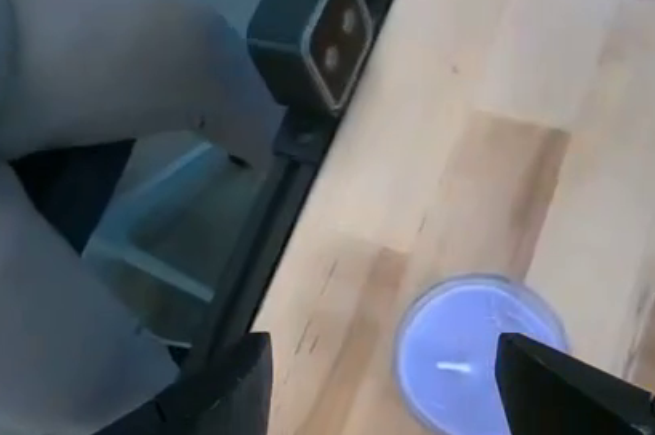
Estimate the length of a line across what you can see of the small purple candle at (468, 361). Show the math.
Real size ≈ 5.2 cm
Edges: (431, 427), (514, 281)
Size in pixels = √((514 − 431)² + (427 − 281)²) = 168 px
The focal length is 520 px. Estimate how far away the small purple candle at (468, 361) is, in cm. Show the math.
Depth = focal length × real size ÷ size in pixels = 520 × 5.2 ÷ 168 = 16.1 cm
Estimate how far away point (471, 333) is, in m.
0.162
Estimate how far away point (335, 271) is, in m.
0.214
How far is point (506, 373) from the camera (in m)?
0.100
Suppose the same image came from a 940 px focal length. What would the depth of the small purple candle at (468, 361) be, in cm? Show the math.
Depth = focal length × real size ÷ size in pixels = 940 × 5.2 ÷ 168 = 29.1 cm
